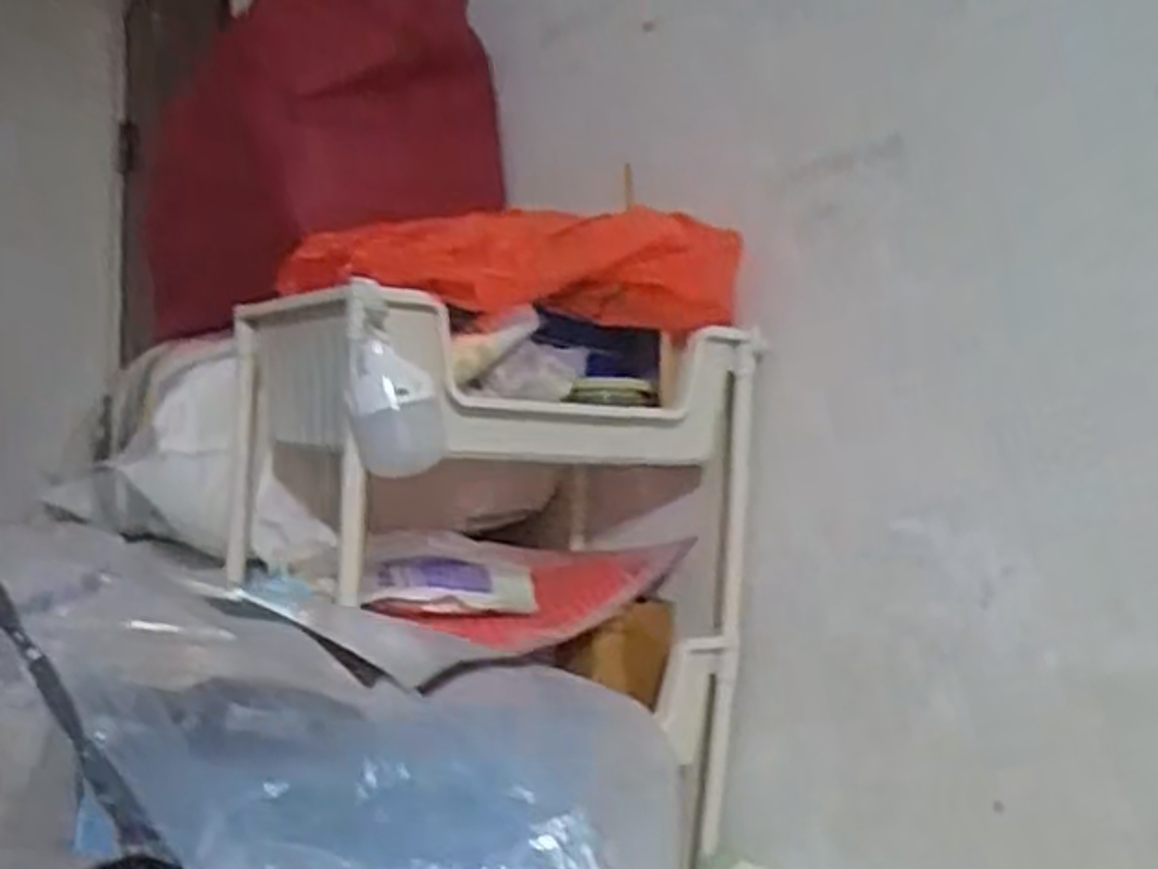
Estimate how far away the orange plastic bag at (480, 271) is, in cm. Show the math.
Edge pixels: (300, 245), (736, 283)
Real size: about 36.9 cm
Size in the image = sqrt((736 - 300)^2 + (283 - 245)^2) = 438 px
Focal length: about 1170 px
Distance = focal length * real size / size in the image = 1170 * 36.9 / 438 = 98.6 cm
